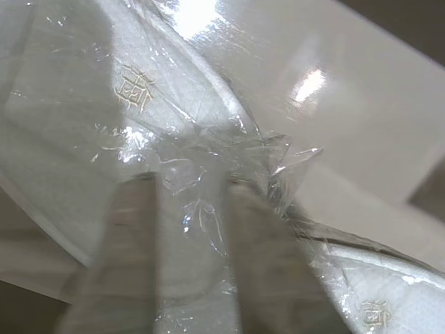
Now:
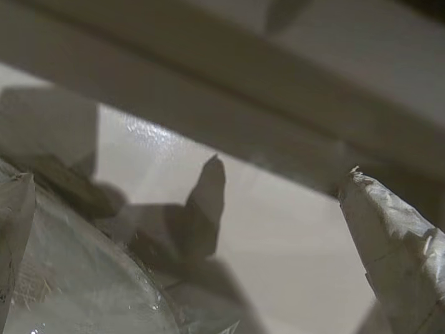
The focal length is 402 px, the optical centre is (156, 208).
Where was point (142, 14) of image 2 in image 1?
out of view
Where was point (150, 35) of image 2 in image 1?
out of view
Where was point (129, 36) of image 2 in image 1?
out of view
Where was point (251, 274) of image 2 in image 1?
[331, 122]
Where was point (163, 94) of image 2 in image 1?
out of view
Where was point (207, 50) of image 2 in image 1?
out of view
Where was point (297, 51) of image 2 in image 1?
out of view
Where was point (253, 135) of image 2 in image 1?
out of view
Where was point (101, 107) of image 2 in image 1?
out of view
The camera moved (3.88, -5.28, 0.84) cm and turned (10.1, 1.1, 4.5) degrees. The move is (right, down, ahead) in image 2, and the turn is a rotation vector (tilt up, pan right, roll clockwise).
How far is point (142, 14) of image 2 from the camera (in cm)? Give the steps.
Match in image 1: out of view, so can't triangulate
Depth ≈ 17.9 cm
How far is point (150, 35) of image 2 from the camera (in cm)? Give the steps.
Match in image 1: out of view, so can't triangulate
Depth ≈ 18.1 cm
